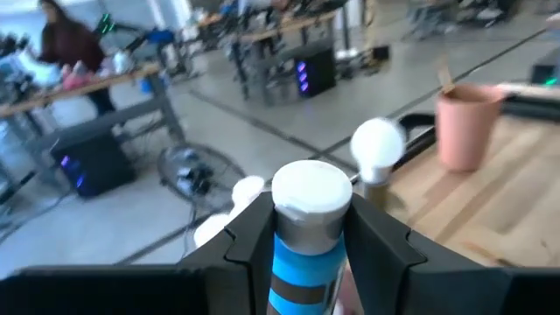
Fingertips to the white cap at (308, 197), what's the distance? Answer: Around 0.8 in, I'd say.
